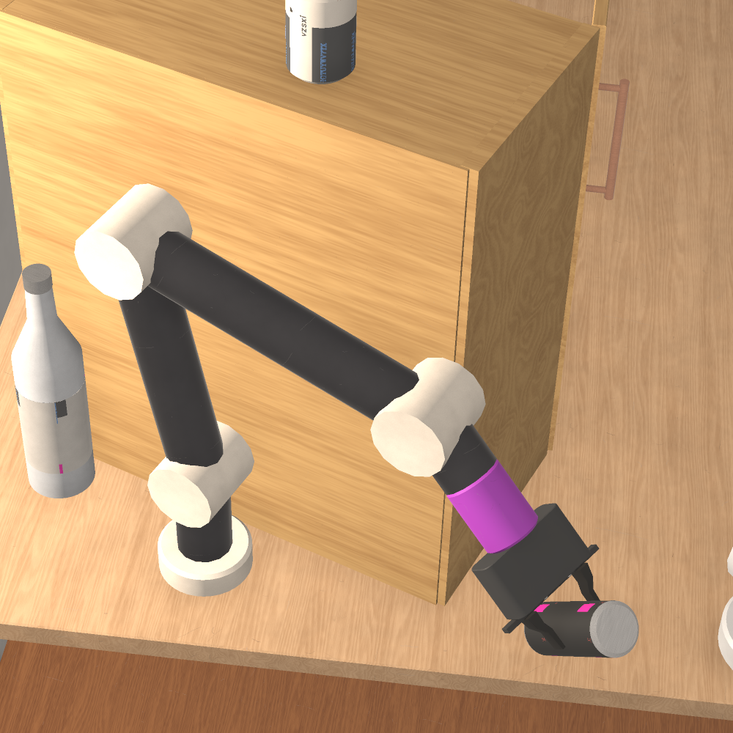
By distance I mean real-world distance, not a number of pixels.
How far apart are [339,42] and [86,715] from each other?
5.221 ft

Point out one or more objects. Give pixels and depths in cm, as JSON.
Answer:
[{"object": "can", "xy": [586, 629], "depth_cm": 175.7}]

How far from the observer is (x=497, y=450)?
78.92 inches

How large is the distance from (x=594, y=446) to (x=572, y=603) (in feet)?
1.413

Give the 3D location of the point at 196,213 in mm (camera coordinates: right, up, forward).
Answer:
(-166, 149, 1843)

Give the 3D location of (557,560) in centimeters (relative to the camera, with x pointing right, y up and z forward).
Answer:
(18.2, -18.4, 179.7)

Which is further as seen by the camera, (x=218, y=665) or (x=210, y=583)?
(x=218, y=665)

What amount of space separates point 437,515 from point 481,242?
353 millimetres

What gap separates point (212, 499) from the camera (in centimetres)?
193.0

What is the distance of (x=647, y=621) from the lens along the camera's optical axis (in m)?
2.023

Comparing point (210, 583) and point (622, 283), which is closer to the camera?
point (210, 583)

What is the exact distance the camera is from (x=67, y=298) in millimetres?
2027

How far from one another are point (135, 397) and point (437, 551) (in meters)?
0.378

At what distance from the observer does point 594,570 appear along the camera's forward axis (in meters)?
2.075

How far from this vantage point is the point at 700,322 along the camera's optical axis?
238.1 centimetres

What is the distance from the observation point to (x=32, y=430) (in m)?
2.069

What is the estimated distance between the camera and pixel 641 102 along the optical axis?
273.2 centimetres

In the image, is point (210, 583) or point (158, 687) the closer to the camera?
point (210, 583)
